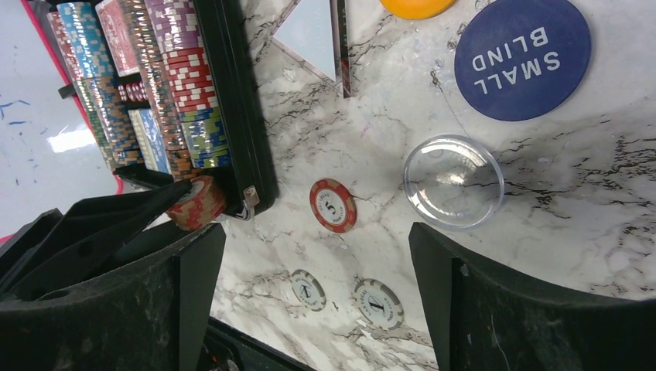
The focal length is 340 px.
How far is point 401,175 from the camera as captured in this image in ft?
0.619

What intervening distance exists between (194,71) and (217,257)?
5.35 inches

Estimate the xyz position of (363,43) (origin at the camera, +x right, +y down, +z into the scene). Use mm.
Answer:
(18, -75, 175)

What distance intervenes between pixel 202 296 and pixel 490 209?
13.3 cm

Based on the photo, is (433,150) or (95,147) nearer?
(433,150)

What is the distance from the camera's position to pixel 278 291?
33.3 centimetres

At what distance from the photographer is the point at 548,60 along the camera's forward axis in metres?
0.124

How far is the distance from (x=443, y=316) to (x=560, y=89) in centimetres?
9.4

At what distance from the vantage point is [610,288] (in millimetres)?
140

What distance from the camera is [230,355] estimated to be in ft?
1.602

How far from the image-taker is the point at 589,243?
0.139 metres

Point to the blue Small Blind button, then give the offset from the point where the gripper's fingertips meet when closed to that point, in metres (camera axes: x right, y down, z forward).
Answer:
(524, 58), offset (0.080, -0.069, -0.021)

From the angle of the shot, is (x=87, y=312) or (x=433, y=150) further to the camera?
(x=433, y=150)

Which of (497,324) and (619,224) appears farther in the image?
(619,224)

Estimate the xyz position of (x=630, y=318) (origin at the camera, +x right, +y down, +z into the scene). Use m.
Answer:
(0.040, 0.017, 0.044)

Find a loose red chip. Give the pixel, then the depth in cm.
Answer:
(333, 205), 23.1 cm

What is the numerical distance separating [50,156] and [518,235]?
59.0 cm

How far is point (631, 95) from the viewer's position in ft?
0.376

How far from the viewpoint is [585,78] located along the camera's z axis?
0.395ft
